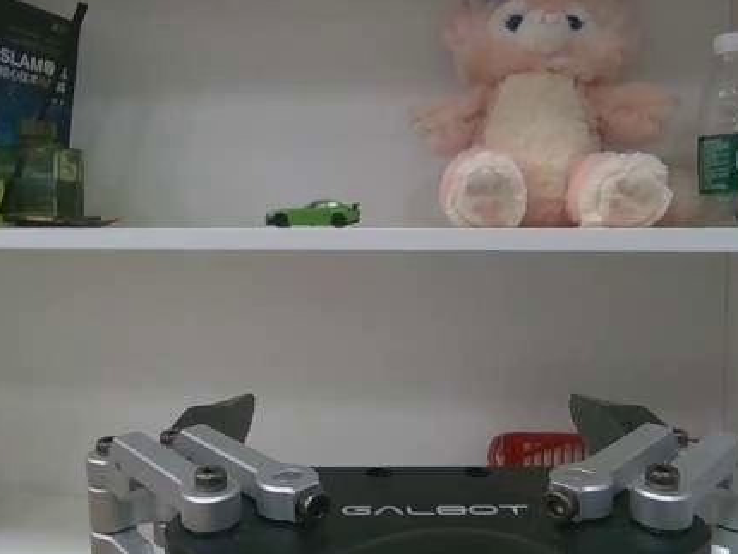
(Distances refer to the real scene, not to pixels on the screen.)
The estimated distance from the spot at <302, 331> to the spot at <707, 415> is 0.47m.
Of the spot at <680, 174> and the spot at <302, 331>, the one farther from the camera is the spot at <302, 331>.
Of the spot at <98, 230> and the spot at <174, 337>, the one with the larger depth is the spot at <174, 337>.
